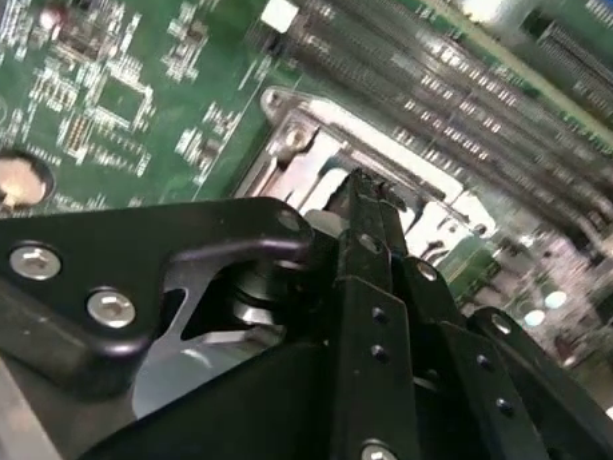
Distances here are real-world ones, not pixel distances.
**Pixel (190, 80) and pixel (168, 20): distance?**
20 millimetres

**Pixel (410, 56) and pixel (90, 441): distance?**
148 millimetres

**Pixel (36, 210) and pixel (88, 76): distance?**
63 millimetres

**What's the camera depth reading for pixel (138, 28)?**
175 millimetres

**Give me the range from the camera to pixel (410, 56).**
171 millimetres

